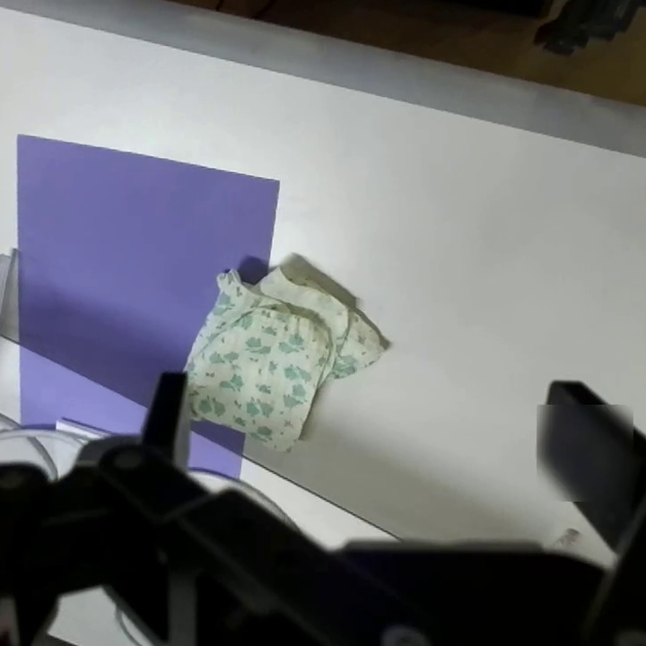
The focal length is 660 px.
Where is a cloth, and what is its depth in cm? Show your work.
Location: (262, 362)
Edges: (198, 420), (334, 280)
Span in pixels = √((334 - 198)² + (420 - 280)²) = 195 px
Actual span ≈ 19.3 cm
Depth = focal length · actual span / span in pixels = 660 · 19.3 / 195 = 65.3 cm
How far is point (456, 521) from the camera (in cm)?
64.9
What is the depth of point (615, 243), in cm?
52.9
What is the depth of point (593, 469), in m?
0.138
